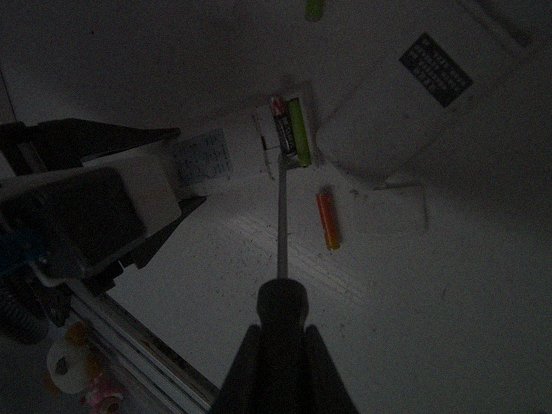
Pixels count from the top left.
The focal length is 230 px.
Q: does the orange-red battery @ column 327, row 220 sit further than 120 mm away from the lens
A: Yes
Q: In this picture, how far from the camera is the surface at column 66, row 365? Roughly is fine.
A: Approx. 324 mm
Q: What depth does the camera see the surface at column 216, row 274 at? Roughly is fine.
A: Approx. 240 mm
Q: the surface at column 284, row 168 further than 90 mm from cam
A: Yes
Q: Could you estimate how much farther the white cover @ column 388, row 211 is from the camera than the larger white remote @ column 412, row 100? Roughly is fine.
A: Approx. 29 mm
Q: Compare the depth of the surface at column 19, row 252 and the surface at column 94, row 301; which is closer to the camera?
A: The surface at column 19, row 252
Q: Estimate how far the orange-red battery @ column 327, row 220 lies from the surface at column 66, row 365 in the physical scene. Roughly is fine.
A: Approx. 401 mm
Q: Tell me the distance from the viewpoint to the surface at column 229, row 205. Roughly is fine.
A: Approx. 216 mm
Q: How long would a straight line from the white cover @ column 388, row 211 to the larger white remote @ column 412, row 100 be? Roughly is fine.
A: Approx. 67 mm
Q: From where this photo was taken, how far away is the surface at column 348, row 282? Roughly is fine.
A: Approx. 187 mm
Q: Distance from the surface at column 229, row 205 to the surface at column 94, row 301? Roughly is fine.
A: Approx. 281 mm
